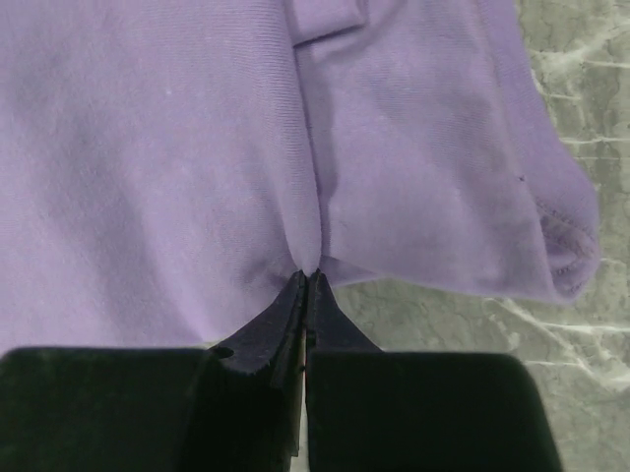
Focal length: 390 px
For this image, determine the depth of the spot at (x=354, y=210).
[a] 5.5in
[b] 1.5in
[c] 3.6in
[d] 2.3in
[a] 5.5in
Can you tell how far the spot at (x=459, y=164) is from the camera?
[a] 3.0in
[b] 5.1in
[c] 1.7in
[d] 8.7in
[b] 5.1in
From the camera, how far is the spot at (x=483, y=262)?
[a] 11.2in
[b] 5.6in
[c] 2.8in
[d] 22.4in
[b] 5.6in
